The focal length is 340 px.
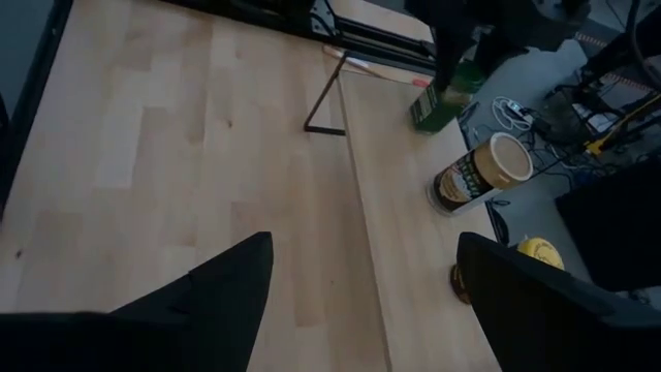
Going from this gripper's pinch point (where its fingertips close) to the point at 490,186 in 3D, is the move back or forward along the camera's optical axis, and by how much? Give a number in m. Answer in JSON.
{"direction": "forward", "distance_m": 0.254}

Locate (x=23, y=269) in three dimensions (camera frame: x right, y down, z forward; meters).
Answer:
(-0.336, 0.089, 0.361)

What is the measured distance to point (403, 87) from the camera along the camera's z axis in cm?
51.6

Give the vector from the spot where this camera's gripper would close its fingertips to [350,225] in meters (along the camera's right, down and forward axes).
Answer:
(0.018, 0.045, 0.441)

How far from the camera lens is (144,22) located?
1.853 feet

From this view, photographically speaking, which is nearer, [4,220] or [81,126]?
[4,220]

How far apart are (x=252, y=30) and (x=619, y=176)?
2.12 meters

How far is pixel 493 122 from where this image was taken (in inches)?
91.89

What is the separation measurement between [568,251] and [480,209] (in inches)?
79.59

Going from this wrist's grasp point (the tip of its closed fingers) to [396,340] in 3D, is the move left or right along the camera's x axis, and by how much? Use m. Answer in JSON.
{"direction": "right", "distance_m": 0.053}

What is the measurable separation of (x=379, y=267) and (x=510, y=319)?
0.962 ft

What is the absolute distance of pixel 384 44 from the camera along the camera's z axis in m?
0.78

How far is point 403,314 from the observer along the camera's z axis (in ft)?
1.16

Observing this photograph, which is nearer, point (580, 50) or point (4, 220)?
point (4, 220)

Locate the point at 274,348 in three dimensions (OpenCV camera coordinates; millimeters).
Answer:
(-75, 206, 427)

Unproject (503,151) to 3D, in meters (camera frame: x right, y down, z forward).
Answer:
(0.181, -0.038, 0.357)

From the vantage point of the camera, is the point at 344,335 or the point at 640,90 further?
the point at 640,90

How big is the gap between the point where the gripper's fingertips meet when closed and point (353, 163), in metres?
0.31

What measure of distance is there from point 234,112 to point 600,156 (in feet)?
8.99

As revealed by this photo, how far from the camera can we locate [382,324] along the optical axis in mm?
345

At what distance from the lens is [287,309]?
45.4 cm

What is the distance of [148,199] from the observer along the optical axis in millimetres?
443

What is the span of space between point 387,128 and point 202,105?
0.30 m

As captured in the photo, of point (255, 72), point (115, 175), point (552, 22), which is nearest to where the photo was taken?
point (552, 22)

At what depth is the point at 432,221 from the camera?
0.42 m

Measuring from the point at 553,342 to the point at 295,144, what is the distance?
0.53 metres

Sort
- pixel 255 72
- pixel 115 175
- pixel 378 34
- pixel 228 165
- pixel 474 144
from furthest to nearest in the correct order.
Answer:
pixel 474 144 > pixel 378 34 > pixel 255 72 > pixel 228 165 > pixel 115 175
